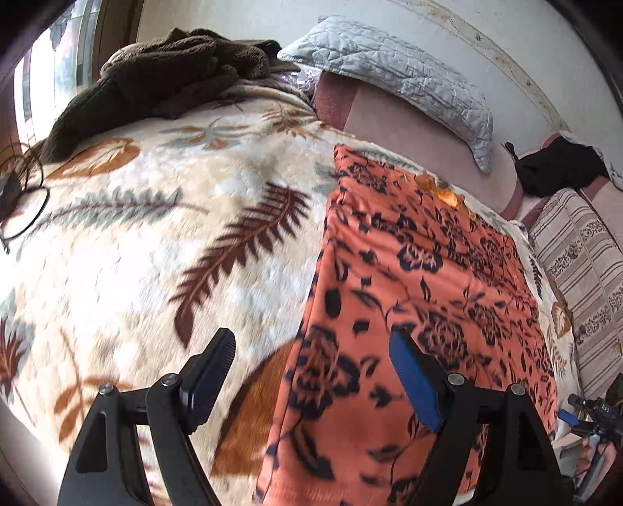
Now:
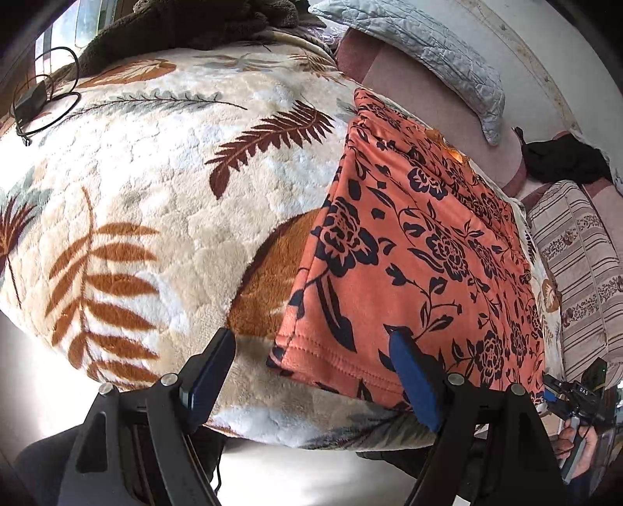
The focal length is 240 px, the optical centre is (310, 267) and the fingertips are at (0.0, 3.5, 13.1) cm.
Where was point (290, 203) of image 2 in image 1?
[260, 342]
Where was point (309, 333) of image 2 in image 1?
[284, 483]
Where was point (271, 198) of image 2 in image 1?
[239, 340]
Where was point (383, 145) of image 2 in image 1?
[366, 226]
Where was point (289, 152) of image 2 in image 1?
[257, 267]
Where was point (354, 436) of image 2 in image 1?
out of view
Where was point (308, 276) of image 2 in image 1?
[281, 429]
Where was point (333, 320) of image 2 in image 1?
[309, 463]
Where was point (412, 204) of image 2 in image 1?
[402, 295]
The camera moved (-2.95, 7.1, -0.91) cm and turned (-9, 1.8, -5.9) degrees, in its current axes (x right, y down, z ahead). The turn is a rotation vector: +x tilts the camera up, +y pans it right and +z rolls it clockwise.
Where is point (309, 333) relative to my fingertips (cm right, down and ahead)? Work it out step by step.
Match in image 1: (284, 483)
Lens distortion: too large to triangulate
Estimated depth: about 12.6 cm
Right of the camera = (x - centre x) * depth / focal length = (309 - 310) * 12.6 / 240 = -0.1 cm
Down from the camera = (y - centre y) * depth / focal length = (333 - 267) * 12.6 / 240 = 3.5 cm
Offset = (right, down, depth) - fingertips = (-0.1, 3.5, 12.6) - (0.0, 3.5, 13.1) = (-0.1, 0.0, -0.5) cm
Would the fingertips close on that exact spot? yes
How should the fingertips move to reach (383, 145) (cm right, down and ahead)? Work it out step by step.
Match in image 1: (366, 226)
Lens distortion: too large to triangulate
Estimated depth: about 25.1 cm
Right of the camera: about 8.7 cm
Down from the camera: about -14.6 cm
Offset = (right, down, depth) - fingertips = (8.7, -14.6, 25.1) - (0.0, 3.5, 13.1) = (8.7, -18.1, 12.0) cm
Would the fingertips close on that exact spot? no
